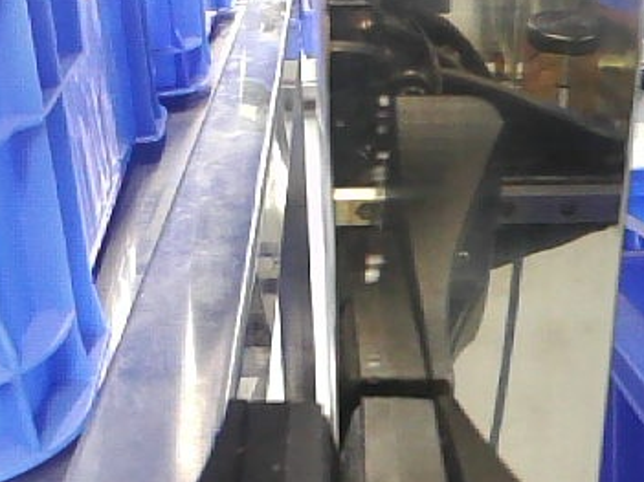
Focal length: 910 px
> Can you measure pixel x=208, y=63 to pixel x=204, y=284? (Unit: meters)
about 0.259 meters
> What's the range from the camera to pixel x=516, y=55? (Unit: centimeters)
about 10.9 centimeters
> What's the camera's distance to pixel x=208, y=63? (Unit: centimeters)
about 55.0 centimeters
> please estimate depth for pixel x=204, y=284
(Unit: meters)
about 0.325 meters
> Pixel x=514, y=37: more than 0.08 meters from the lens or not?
yes
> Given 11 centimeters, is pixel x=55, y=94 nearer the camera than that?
no
